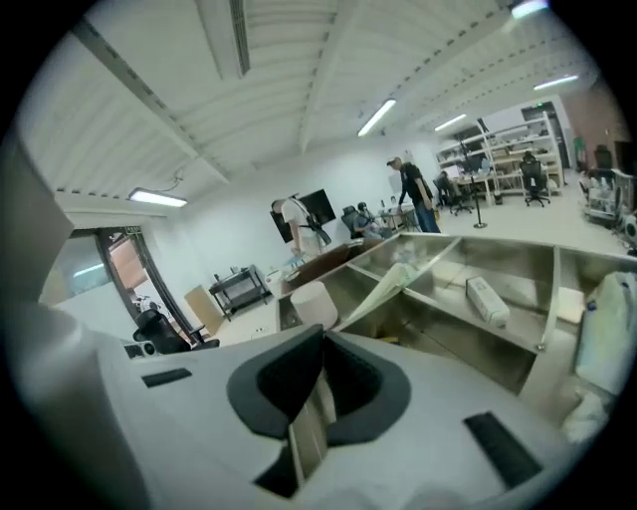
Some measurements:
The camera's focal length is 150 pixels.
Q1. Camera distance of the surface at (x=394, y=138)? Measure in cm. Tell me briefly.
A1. Approximately 334 cm.

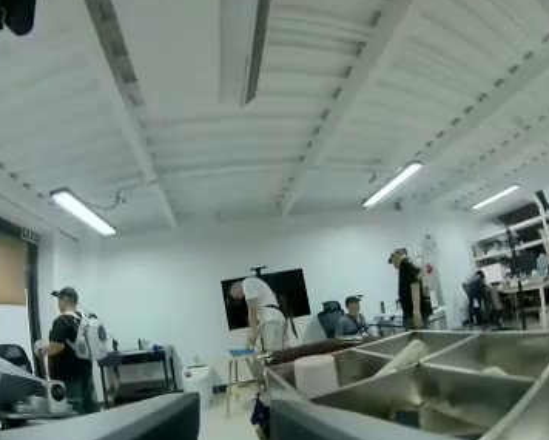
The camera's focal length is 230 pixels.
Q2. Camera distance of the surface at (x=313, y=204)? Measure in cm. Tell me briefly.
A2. Approximately 409 cm.

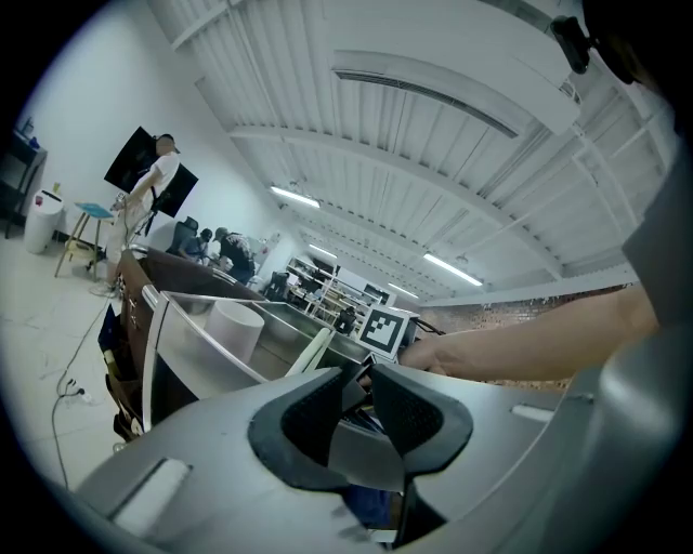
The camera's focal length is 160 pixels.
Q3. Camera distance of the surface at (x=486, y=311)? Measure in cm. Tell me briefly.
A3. Approximately 266 cm.

